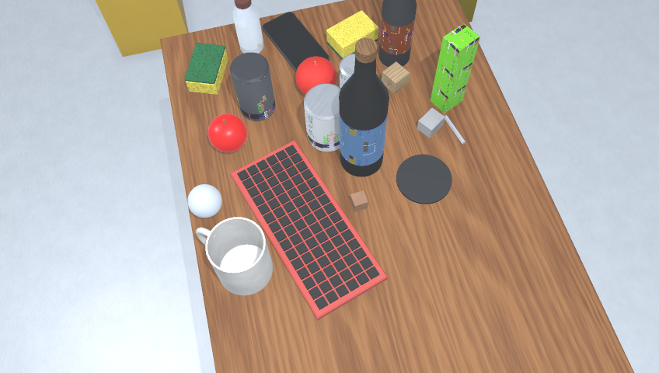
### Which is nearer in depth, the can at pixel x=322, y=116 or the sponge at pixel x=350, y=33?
can

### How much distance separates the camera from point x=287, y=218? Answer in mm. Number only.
1046

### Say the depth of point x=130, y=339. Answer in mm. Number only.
1892

